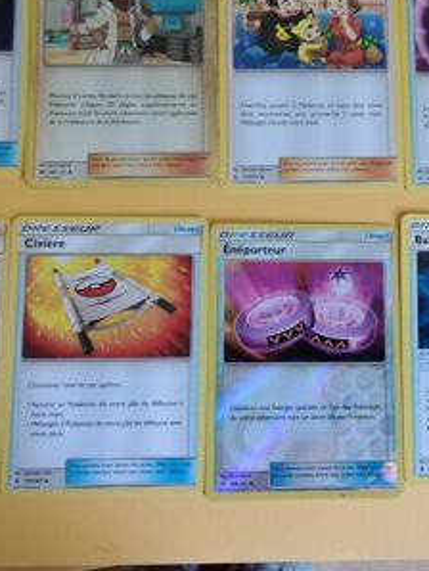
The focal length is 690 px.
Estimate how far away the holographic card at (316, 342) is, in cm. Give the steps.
Endpoints: (305, 223), (305, 492)
Actual span: about 8.8 cm
Span in the image = 492 - 223 = 269 px
Depth = focal length * actual span / span in the image = 690 * 8.8 / 269 = 22.6 cm
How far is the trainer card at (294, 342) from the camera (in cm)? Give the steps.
Endpoints: (305, 223), (305, 492)
Actual span: about 8.8 cm
Span in the image = 492 - 223 = 269 px
Depth = focal length * actual span / span in the image = 690 * 8.8 / 269 = 22.6 cm
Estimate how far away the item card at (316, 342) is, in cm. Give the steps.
Endpoints: (305, 223), (305, 492)
Actual span: about 8.8 cm
Span in the image = 492 - 223 = 269 px
Depth = focal length * actual span / span in the image = 690 * 8.8 / 269 = 22.6 cm
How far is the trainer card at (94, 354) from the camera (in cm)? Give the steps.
Endpoints: (104, 217), (104, 486)
Actual span: about 8.7 cm
Span in the image = 486 - 217 = 269 px
Depth = focal length * actual span / span in the image = 690 * 8.7 / 269 = 22.3 cm
